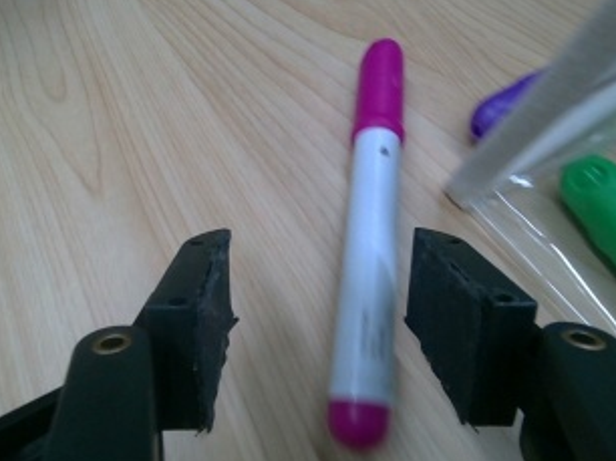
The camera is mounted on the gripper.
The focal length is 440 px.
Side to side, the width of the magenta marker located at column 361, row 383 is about 14 millimeters.
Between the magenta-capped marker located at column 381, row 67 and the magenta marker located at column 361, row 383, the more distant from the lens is the magenta-capped marker.
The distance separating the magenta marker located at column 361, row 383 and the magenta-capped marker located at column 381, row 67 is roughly 109 millimeters.
